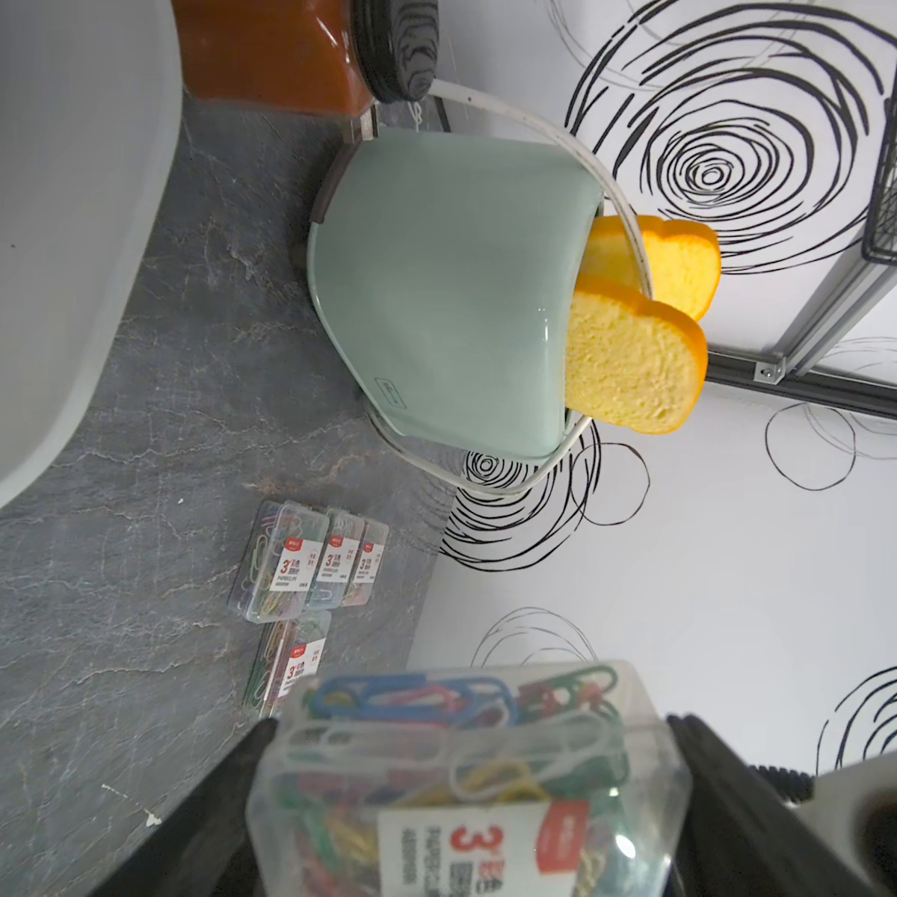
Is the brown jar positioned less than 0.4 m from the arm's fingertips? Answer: Yes.
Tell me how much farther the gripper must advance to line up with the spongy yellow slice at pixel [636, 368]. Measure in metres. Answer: 0.220 m.
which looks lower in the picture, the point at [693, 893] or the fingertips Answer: The point at [693, 893].
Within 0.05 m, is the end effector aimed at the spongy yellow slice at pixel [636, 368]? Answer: No.
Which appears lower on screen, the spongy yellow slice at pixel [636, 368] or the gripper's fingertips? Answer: The gripper's fingertips.
